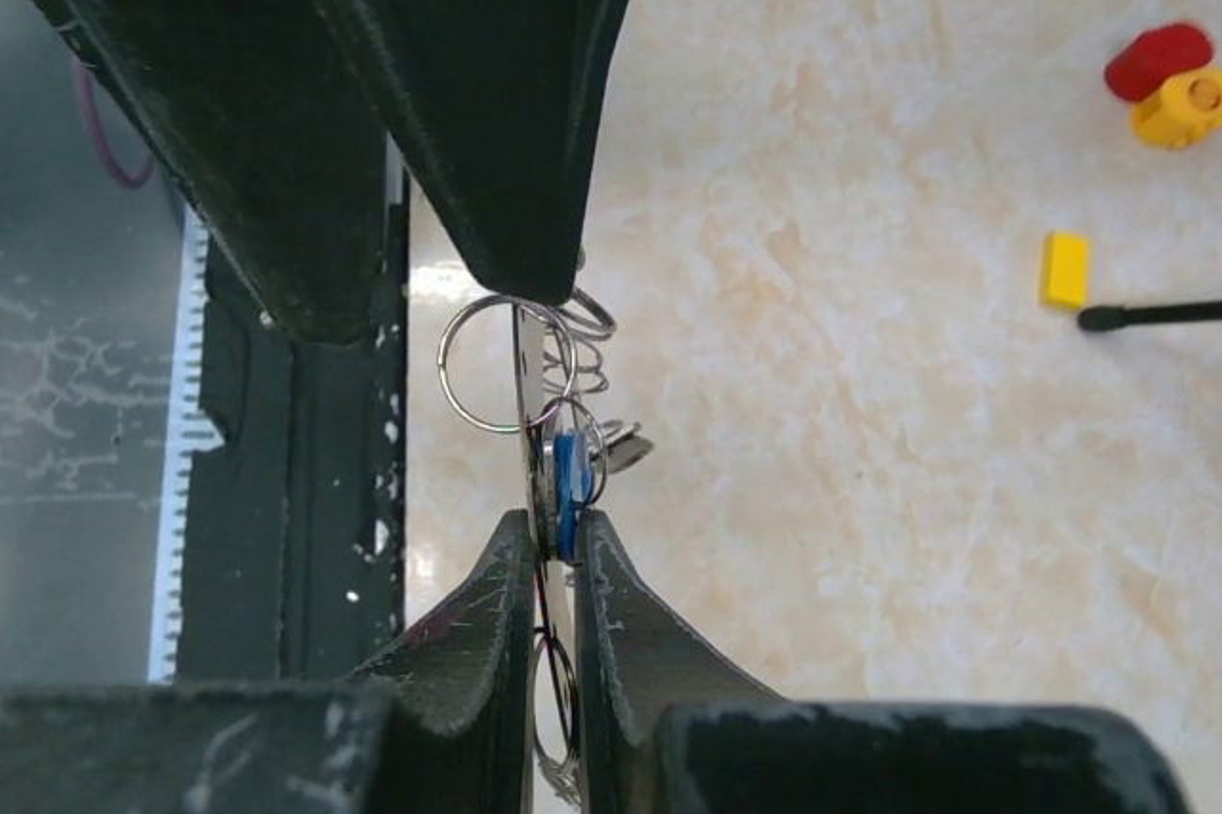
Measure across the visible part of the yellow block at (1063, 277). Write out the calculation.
Actual span ≈ 5.2 cm
Edge pixels: (1062, 307), (1066, 232)
Span in the image = √((1066 − 1062)² + (307 − 232)²) = 75 px
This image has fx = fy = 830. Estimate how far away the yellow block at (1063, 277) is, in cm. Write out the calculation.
Distance = focal length × actual span / span in the image = 830 × 5.2 / 75 = 57.5 cm
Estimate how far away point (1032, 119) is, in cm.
58.2
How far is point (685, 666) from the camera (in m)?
0.081
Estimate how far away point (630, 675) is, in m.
0.077
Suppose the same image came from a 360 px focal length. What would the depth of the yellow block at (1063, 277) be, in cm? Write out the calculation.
Distance = focal length × actual span / span in the image = 360 × 5.2 / 75 = 25.0 cm
